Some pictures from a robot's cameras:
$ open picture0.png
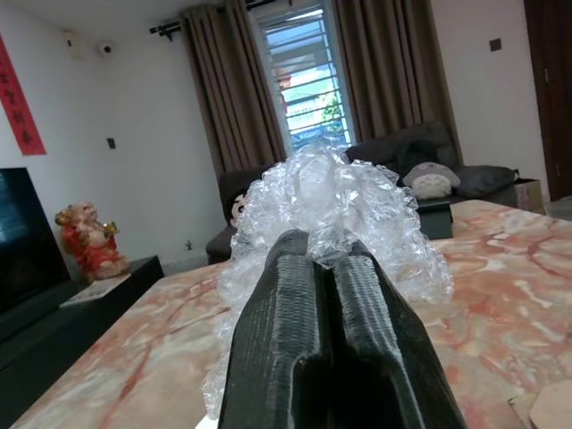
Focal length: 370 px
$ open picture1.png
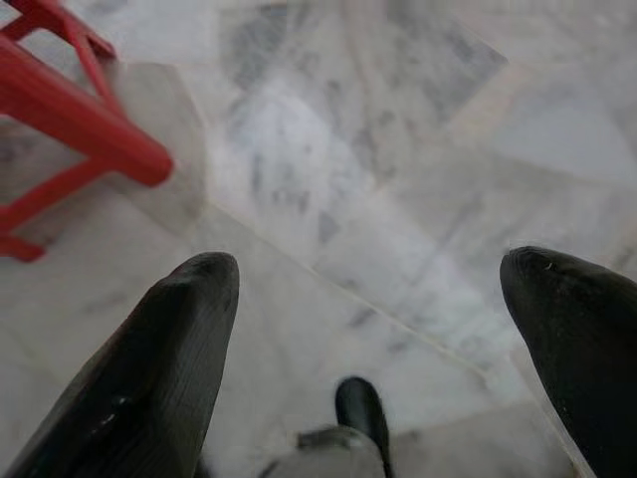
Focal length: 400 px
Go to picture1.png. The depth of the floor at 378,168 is 696 mm.
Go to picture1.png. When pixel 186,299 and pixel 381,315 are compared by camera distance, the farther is pixel 381,315.
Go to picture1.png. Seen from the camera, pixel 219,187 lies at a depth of 739 mm.
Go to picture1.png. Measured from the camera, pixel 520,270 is 90 mm away.
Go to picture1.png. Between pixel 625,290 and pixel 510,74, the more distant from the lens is pixel 510,74.
